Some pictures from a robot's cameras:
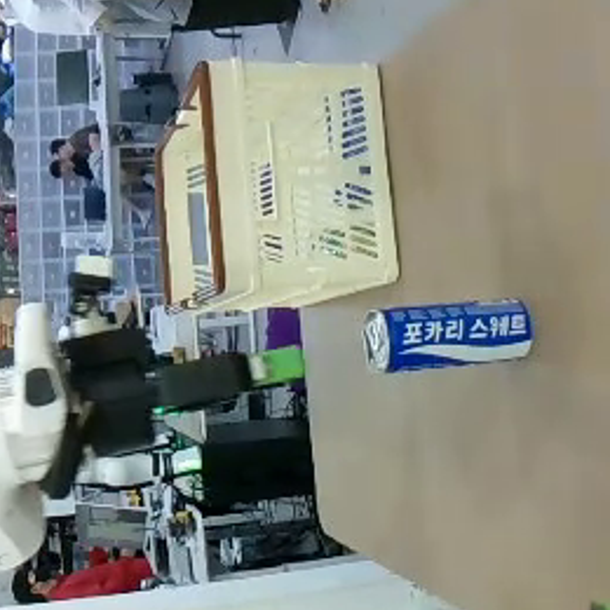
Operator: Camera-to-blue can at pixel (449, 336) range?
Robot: 65.7 cm
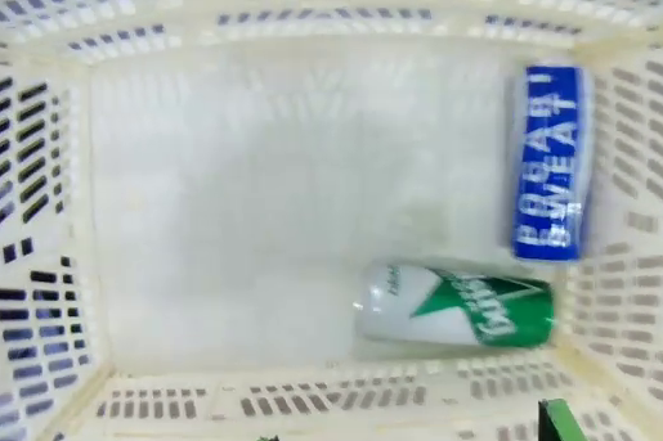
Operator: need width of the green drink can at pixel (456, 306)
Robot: 4.9 cm
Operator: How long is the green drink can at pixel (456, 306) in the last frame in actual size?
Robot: 13.1 cm
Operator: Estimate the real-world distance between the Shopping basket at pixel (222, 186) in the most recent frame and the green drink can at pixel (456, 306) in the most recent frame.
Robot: 17.5 cm
